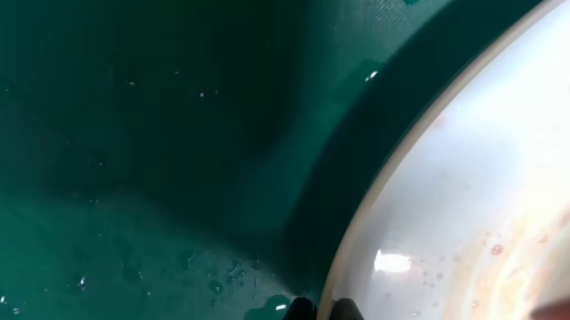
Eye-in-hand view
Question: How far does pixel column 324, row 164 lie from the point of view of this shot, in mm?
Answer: 89

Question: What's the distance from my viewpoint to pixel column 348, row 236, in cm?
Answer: 9.5

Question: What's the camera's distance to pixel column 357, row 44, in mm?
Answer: 79

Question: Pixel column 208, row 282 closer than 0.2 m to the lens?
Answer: yep

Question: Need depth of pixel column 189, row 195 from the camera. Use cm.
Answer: 9.2

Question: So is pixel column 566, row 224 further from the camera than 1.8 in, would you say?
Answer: yep

